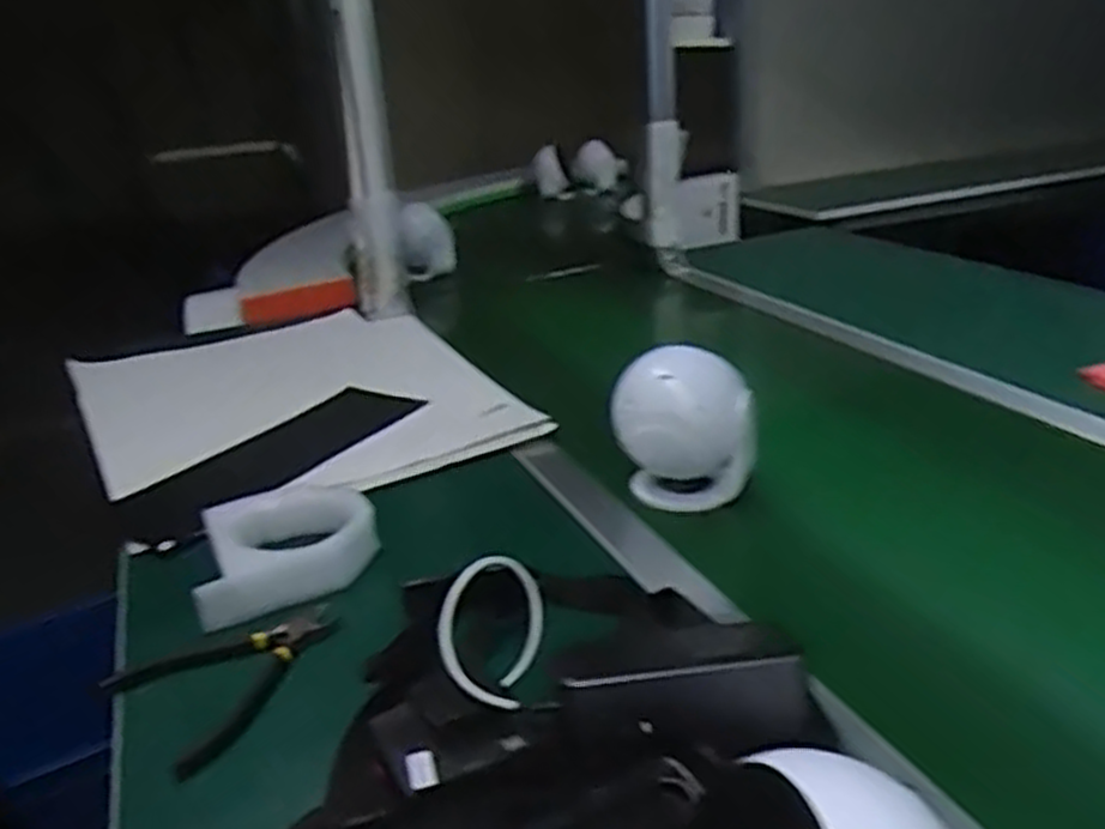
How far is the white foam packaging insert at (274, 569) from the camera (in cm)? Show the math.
Edge pixels: (191, 594), (379, 538)
True size parallel to the image plane: about 14.9 cm
Size in the image = sqrt((379 - 191)^2 + (594 - 538)^2) = 196 px
Focal length: about 940 px
Distance = focal length * true size / size in the image = 940 * 14.9 / 196 = 71.5 cm
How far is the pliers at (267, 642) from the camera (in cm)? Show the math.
Edge pixels: (173, 767), (339, 626)
True size parallel to the image plane: about 13.8 cm
Size in the image = sqrt((339 - 173)^2 + (767 - 626)^2) = 218 px
Distance = focal length * true size / size in the image = 940 * 13.8 / 218 = 59.5 cm
